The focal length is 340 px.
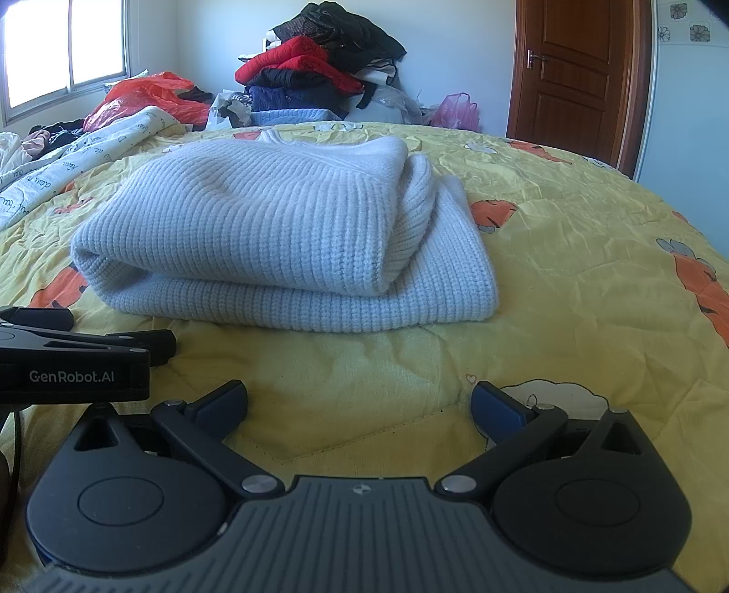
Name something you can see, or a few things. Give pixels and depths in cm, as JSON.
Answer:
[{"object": "yellow carrot-print bed", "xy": [570, 274], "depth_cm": 21.4}, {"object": "pale knit sweater", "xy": [283, 237], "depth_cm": 14.0}]

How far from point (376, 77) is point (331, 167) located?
1.885 metres

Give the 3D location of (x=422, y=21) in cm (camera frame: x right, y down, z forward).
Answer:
(40.0, -188.4, 162.5)

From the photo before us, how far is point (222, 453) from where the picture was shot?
2.62 inches

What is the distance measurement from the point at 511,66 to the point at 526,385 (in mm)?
2443

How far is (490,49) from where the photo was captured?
165.2cm

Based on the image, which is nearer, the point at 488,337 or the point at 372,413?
the point at 372,413

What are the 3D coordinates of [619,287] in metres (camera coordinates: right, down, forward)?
(0.194, -0.016, 0.203)

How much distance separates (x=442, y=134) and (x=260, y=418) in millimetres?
639

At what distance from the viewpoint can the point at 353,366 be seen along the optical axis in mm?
154

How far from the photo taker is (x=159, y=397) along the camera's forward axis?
0.134m

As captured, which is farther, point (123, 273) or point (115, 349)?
point (123, 273)

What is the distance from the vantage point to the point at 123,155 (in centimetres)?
53.2

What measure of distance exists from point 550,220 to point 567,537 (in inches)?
12.22

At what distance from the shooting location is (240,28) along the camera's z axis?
179.3cm

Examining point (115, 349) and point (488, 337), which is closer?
point (115, 349)

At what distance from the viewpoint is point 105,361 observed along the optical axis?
9.1cm

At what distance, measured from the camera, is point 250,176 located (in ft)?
0.558
